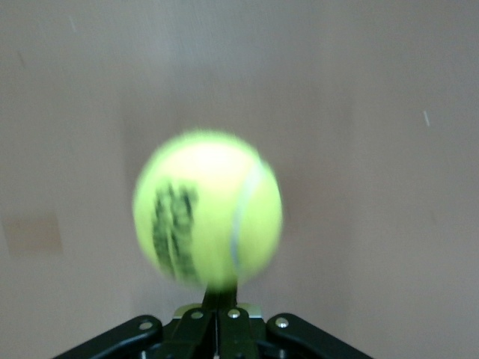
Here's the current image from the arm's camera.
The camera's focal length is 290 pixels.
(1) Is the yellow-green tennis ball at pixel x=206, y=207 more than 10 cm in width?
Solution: no
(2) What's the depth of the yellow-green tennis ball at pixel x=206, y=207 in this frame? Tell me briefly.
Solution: Depth: 10.8 cm.
